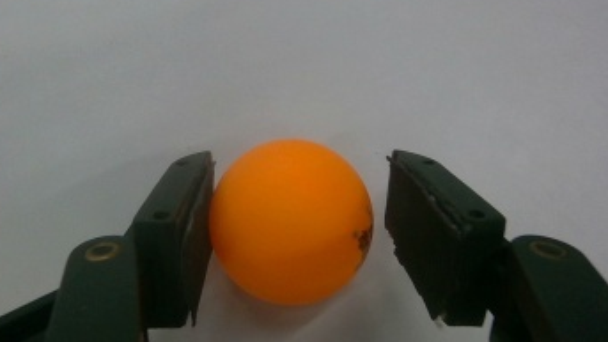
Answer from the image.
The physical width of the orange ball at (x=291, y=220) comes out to 32 mm.
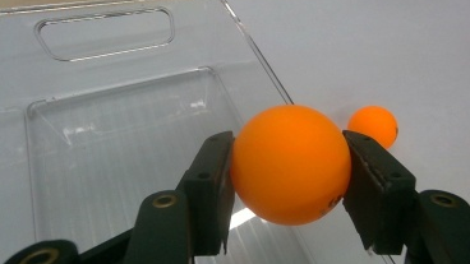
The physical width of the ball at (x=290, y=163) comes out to 33 mm.
